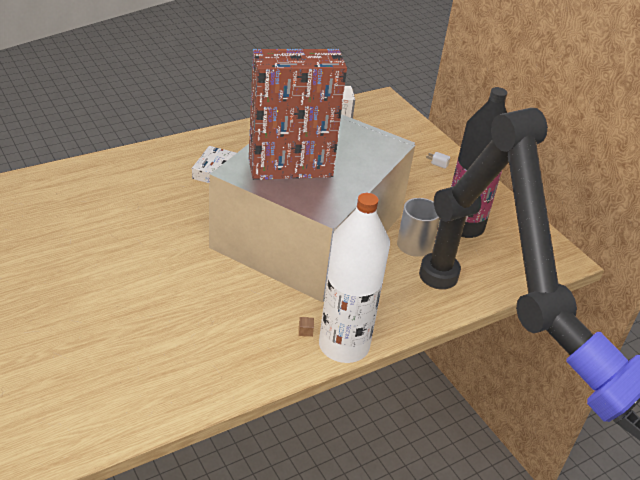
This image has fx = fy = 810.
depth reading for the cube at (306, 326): 1.4 m
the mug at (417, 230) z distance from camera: 1.5 m
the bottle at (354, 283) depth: 1.2 m
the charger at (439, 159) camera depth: 1.8 m
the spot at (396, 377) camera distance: 2.5 m
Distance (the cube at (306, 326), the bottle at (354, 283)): 0.2 m
